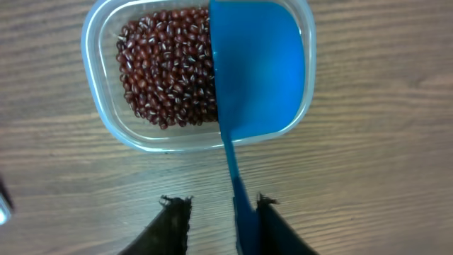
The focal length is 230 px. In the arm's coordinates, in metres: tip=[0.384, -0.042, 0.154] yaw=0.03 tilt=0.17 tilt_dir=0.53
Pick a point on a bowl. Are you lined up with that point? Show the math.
Bowl: pixel (177, 135)
Where the gripper would land: (206, 123)
Offset right in the image ~ -0.025 m
Offset up in the image ~ -0.011 m
Image right, in the arm's axes = (cos(yaw), sin(yaw)) = (cos(0.03), sin(0.03)) = (1.000, 0.030)
Image up, in the arm's axes = (-sin(yaw), cos(yaw)) = (-0.030, 1.000)
Move = offset right * image right + offset up * image up = -0.025 * (1.000, 0.030) + (-0.011) * (-0.030, 1.000) = (-0.025, -0.012) m
Goal = tip + move = (0.384, -0.042) + (-0.025, -0.012) = (0.359, -0.054) m
Length of the move = sqrt((-0.025)**2 + (-0.012)**2) = 0.028 m
Lined up (within 0.02 m)? 0.028 >= 0.02, so no
